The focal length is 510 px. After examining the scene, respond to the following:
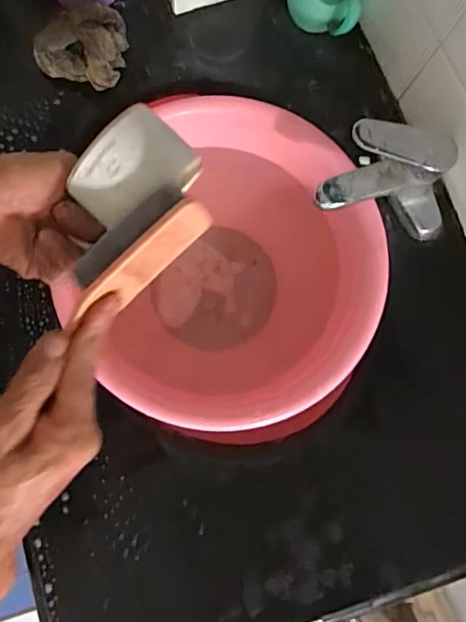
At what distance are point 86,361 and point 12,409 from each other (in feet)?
0.161

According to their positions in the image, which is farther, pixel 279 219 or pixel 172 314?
pixel 279 219

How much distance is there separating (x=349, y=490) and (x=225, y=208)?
0.363 metres

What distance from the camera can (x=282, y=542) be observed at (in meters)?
0.499

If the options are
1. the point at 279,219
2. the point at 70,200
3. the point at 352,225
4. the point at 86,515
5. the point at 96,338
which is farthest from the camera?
the point at 279,219

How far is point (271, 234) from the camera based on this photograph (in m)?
0.678

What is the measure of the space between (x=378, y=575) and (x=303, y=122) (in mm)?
439

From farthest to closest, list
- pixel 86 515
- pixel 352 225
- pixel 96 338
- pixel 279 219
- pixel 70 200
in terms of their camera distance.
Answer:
pixel 279 219
pixel 352 225
pixel 86 515
pixel 70 200
pixel 96 338

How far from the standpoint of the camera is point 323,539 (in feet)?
1.656

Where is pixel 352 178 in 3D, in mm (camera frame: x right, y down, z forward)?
(113, -134, 499)

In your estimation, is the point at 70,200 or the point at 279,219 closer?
the point at 70,200

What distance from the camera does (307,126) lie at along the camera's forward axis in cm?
54.8

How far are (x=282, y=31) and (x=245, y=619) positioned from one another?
0.603 metres

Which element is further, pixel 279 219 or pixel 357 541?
pixel 279 219

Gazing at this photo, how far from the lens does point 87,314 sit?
0.312 meters

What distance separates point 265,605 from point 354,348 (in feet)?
0.785

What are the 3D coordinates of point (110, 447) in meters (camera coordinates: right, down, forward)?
(-0.120, 0.124, 0.496)

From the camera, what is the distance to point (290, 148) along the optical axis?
1.864 ft

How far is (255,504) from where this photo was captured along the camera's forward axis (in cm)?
49.8

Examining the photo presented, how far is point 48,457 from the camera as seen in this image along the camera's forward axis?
0.952 feet

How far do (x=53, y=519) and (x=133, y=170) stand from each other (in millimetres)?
340

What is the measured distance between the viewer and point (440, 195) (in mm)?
557

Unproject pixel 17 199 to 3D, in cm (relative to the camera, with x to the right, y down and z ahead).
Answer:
(-15.2, -8.0, 33.3)
